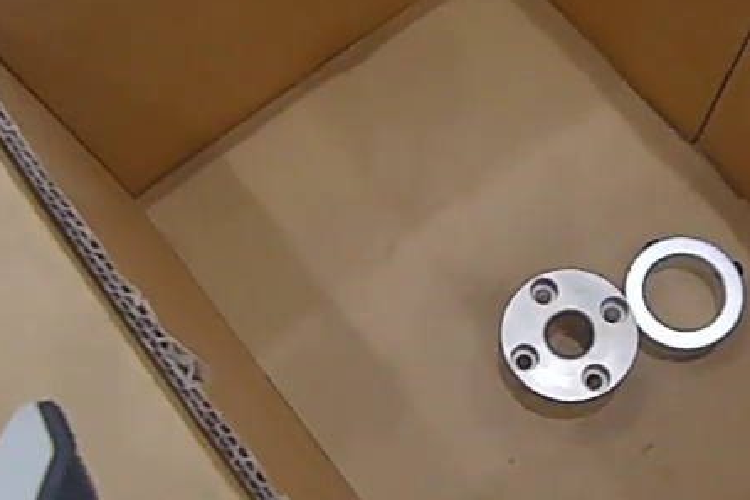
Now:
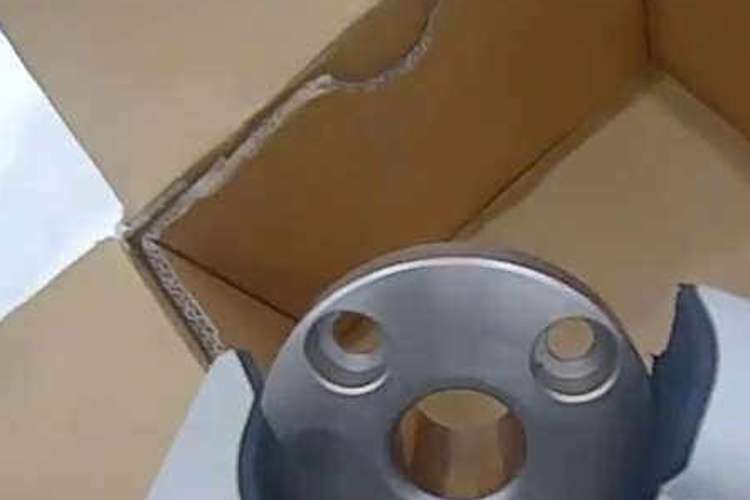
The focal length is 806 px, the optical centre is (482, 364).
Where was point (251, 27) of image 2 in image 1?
out of view
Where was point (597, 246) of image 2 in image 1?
[429, 119]
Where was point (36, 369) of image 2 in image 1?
out of view
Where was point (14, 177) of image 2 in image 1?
out of view
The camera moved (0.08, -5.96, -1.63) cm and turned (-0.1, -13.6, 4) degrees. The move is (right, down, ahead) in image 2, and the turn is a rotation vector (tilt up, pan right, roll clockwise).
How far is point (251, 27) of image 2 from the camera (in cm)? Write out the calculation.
Same point in image 1: out of view, so can't triangulate
Depth ~ 27.7 cm
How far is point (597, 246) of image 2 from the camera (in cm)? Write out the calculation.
Same point in image 1: (429, 119)
Lens distortion: small
Corrected for the turn = (429, 119) rotated by (0.1, 13.6, -4) degrees = (604, 113)
Shift in y = 113 - 246 = -133 px
Pixels from centre = 113 - 364 = -251 px
Depth = (focal length * move down - pixels from centre * move ahead) / shift = (806 * (-5.96) - (-251) * (-1.63)) / (-133) = (-4803.76 - 409.13) / (-133) = -5212.89 / (-133) = 39.2 cm
